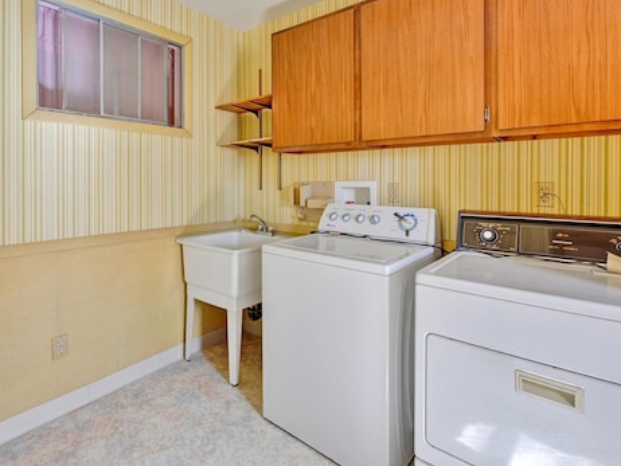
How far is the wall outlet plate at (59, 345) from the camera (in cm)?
191.9
